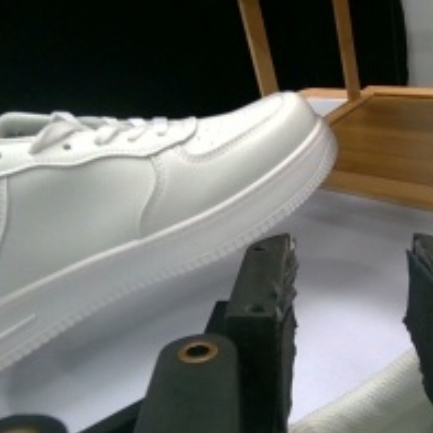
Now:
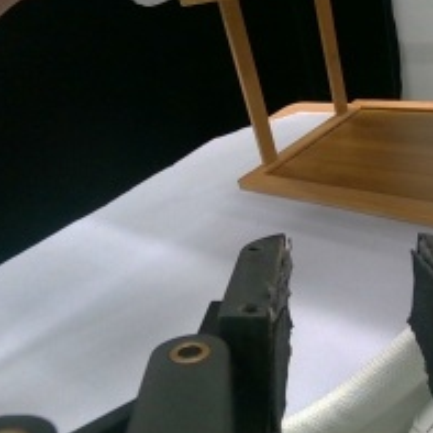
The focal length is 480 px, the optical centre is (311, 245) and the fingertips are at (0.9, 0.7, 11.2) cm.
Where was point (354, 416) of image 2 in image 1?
[392, 407]
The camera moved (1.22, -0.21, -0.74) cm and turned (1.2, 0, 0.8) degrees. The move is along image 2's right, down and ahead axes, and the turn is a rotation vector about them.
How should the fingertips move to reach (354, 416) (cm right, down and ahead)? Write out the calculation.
Same point in image 1: (392, 407)
Lens distortion: small
With the camera's turn undone = (392, 407) rotated by (-1.2, 0, -0.8) degrees = (395, 417)
Shift in x = 395 - 354 = 41 px
Pixels from centre = 395 - 311 = 84 px
Depth = (focal length * move right - pixels from centre * move ahead) / shift = (480 * 1.22 - 84 * (-0.74)) / 41 = (585.6 - (-62.16)) / 41 = 647.76 / 41 = 15.8 cm
Right of the camera = (x - centre x) * depth / focal length = (354 - 311) * 15.8 / 480 = 1.4 cm
Down from the camera = (y - centre y) * depth / focal length = (416 - 245) * 15.8 / 480 = 5.6 cm
Offset = (right, down, depth) - fingertips = (1.4, 5.6, 15.8) - (0.9, 0.7, 11.2) = (0.5, 4.9, 4.6) cm
Between the fingers? no
